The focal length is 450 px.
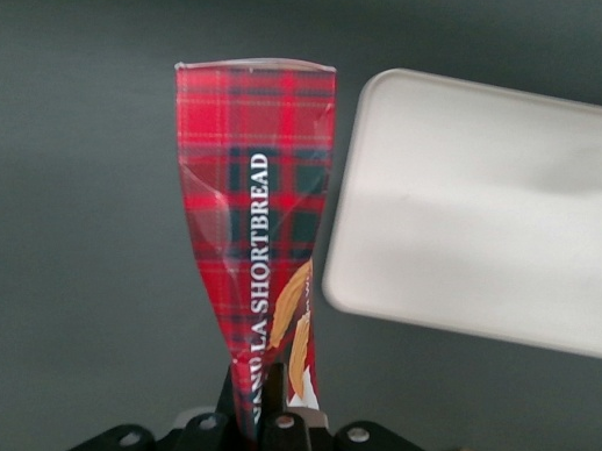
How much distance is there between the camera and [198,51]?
0.48 meters

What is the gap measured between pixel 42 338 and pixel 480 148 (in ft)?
1.81

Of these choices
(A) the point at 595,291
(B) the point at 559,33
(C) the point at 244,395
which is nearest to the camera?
(C) the point at 244,395

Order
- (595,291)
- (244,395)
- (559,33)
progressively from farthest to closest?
(595,291) > (559,33) > (244,395)

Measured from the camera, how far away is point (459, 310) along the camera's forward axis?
523 mm

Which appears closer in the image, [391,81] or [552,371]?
[391,81]

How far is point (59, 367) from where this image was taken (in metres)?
0.53

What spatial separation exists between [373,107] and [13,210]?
420mm

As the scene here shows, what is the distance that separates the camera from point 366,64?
0.48 m

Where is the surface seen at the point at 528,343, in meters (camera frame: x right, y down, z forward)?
(0.266, 0.138, 0.531)

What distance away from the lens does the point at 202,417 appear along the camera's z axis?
0.12 meters

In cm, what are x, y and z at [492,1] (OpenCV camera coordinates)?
(19.5, -22.9, 47.1)

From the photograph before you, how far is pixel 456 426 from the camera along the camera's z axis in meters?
0.55

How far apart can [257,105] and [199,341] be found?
449mm

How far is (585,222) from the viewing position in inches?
19.93

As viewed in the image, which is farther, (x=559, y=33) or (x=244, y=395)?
(x=559, y=33)

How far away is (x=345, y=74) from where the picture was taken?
48.2 centimetres

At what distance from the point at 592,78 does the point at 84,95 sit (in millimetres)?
540

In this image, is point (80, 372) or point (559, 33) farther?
point (80, 372)

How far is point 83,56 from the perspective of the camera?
0.48m

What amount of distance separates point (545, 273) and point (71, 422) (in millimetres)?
595

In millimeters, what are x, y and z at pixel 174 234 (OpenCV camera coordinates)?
(-143, 10, 507)

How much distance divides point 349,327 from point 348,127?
8.96 inches
